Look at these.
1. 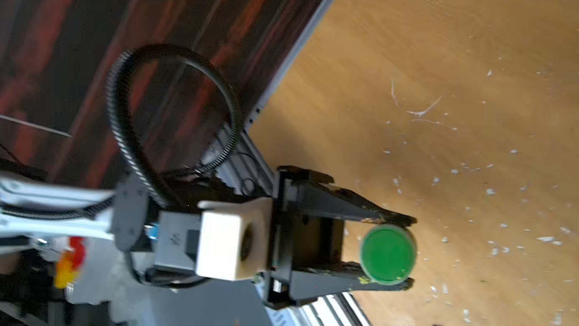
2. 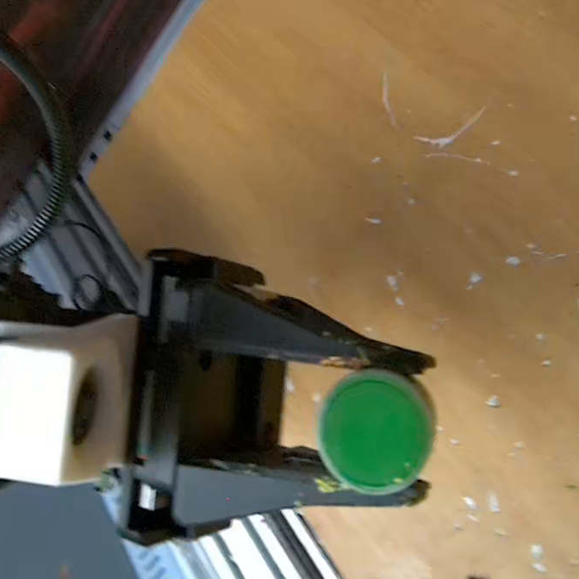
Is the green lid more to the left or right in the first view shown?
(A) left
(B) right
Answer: (B)
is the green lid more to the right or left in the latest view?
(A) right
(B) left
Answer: (A)
